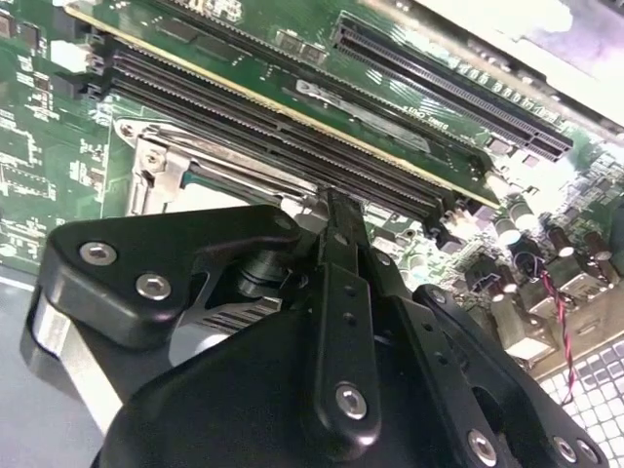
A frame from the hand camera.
camera distance: pixel (545,241) less than pixel (413,141)? No.
Give me the range from the camera to pixel (592,253). [mm] A rough figure will do. 164
Estimate the distance from the camera to pixel (570,155). [mm] A rough figure will do. 146
What's the range from the camera to pixel (430,211) (mm)? A rough figure will do. 163
